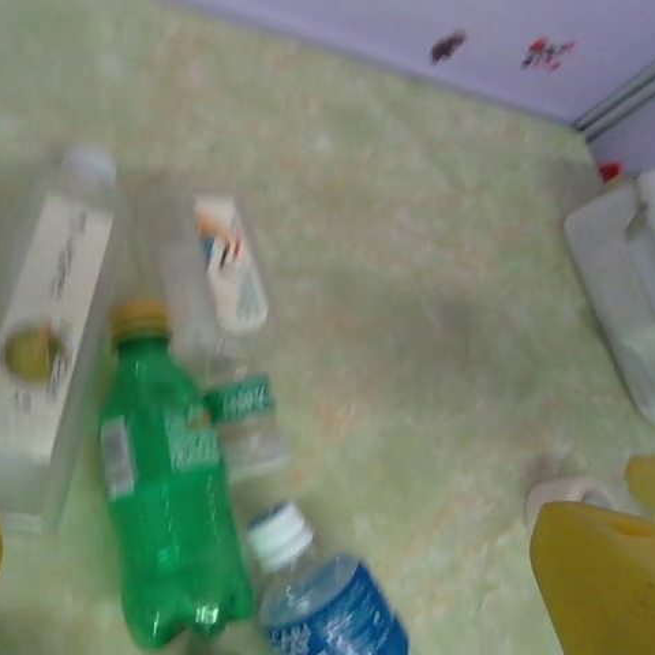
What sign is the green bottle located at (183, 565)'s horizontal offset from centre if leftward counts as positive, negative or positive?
Positive.

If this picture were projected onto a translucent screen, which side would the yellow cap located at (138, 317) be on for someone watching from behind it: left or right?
Right.

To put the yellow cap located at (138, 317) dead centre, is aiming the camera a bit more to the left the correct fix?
Yes.

